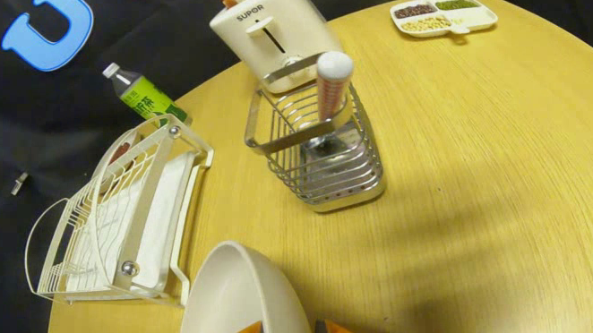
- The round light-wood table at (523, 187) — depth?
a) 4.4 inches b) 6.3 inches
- b)
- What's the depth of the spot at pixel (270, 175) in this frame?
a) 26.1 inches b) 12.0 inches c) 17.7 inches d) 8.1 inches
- b)
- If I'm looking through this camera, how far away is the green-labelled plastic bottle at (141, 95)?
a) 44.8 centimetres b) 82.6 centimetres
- a)
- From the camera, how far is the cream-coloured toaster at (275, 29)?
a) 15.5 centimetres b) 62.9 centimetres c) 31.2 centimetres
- c)
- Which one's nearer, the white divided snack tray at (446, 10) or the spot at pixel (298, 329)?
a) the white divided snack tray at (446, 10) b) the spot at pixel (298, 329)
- b)
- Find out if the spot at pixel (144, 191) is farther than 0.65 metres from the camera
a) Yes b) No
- b)
